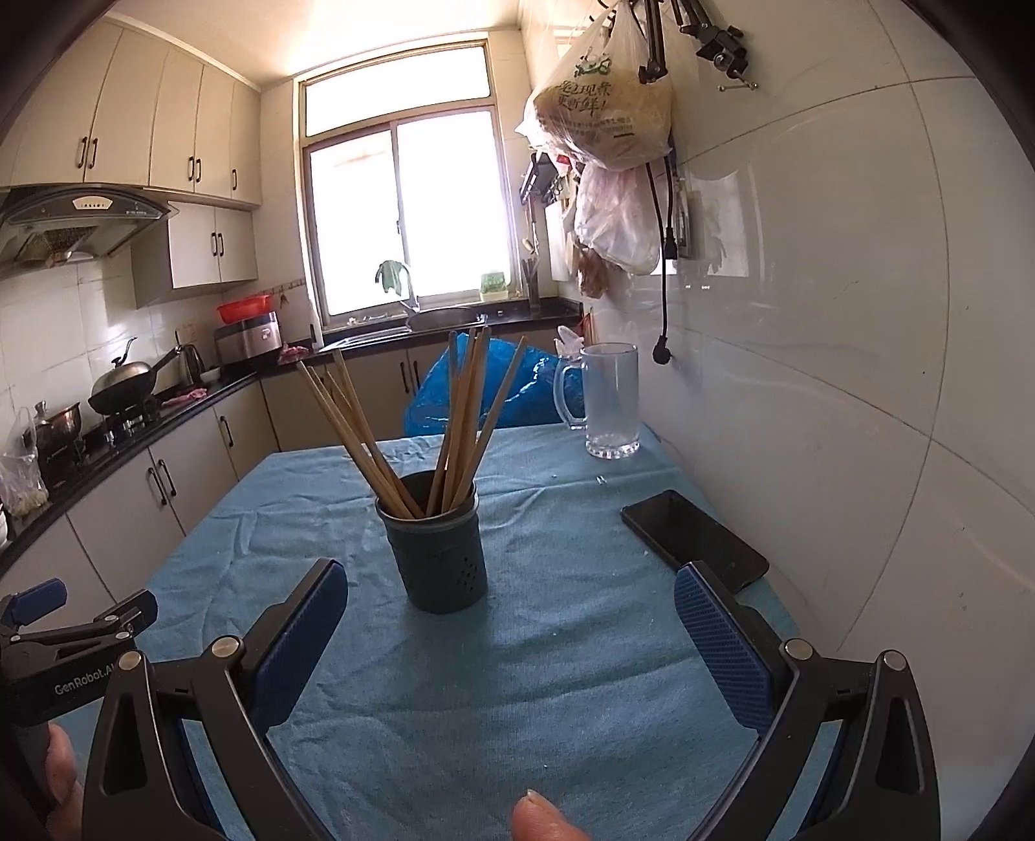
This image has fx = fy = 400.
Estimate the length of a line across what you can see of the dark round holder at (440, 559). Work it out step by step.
True span ≈ 7.1 cm
Edges: (395, 558), (482, 548)
Span in the image = √((482 − 395)² + (558 − 548)²) = 88 px
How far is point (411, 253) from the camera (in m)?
1.93
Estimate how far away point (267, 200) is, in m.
1.62
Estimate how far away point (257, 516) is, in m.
0.48
